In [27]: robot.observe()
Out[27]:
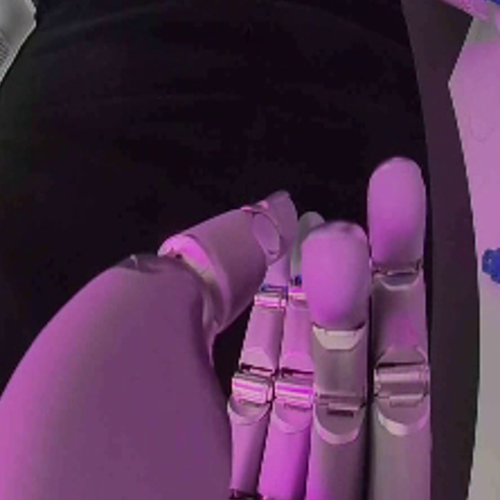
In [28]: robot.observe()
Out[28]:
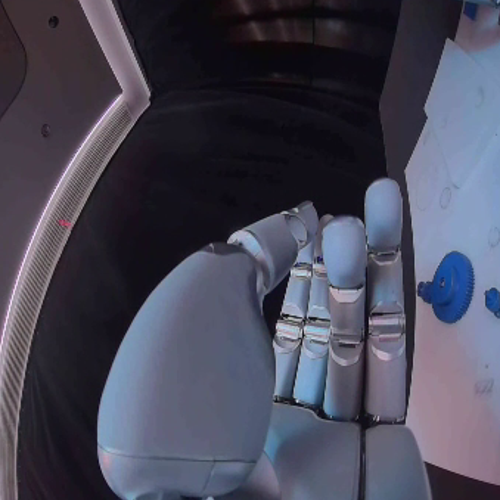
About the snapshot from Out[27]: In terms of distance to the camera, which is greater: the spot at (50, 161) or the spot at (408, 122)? the spot at (50, 161)
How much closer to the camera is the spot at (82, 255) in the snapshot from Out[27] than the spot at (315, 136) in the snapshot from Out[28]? 6.1 inches
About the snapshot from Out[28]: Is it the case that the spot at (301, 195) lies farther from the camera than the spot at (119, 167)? no
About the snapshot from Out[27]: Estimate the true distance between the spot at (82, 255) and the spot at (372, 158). 29.6 inches
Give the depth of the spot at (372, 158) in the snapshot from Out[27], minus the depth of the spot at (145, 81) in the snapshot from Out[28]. -30.5 inches
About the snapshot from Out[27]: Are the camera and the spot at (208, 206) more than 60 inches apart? no
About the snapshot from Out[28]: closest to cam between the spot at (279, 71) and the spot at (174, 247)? the spot at (174, 247)
